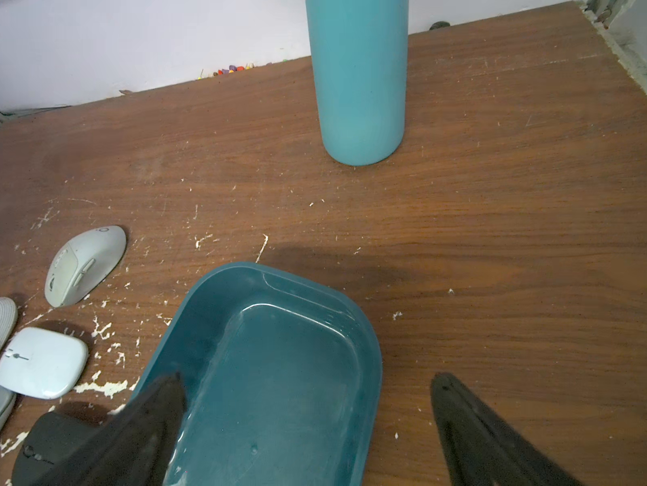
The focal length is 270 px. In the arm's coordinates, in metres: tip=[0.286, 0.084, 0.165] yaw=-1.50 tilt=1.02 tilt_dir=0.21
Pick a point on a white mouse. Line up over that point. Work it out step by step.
White mouse: at (88, 257)
Where the gripper would land: (343, 404)
Offset right in the image ≈ -0.284 m
Offset up in the image ≈ 0.137 m
Image right, in the arm's axes = (cos(yaw), sin(yaw)) = (cos(-1.50), sin(-1.50)) = (0.071, -0.997)
Image up, in the arm's axes = (-sin(yaw), cos(yaw)) = (0.997, 0.071)
Move = offset right × image right + offset up × image up = -0.284 × (0.071, -0.997) + 0.137 × (0.997, 0.071) = (0.116, 0.293) m
New position = tip + move = (0.286, 0.084) + (0.116, 0.293) = (0.402, 0.377) m
Distance to move = √(0.116² + 0.293²) = 0.315 m
Lined up before the move (within 0.02 m)? 0.315 ≥ 0.02, so no
